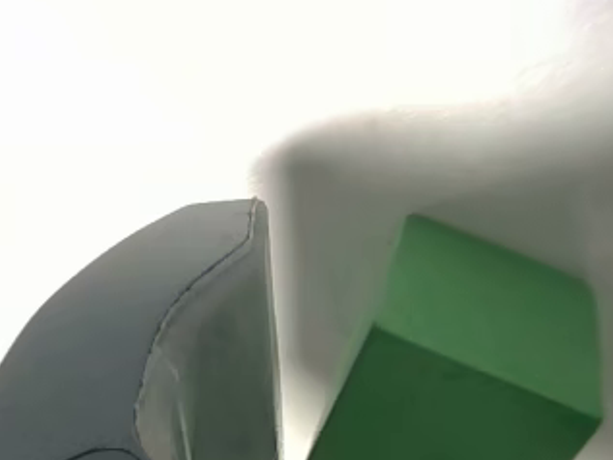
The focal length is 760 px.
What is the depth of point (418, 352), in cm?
12.3
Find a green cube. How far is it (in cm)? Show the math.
Pixel: (467, 406)
Endpoints: (364, 343), (589, 436)
Size in the image = √((589 - 364)² + (436 - 343)²) = 243 px
Physical size ≈ 3.9 cm
Depth = focal length × physical size / size in the image = 760 × 3.9 / 243 = 12.2 cm
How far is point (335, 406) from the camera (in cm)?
13.5
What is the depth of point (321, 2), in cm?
13.6
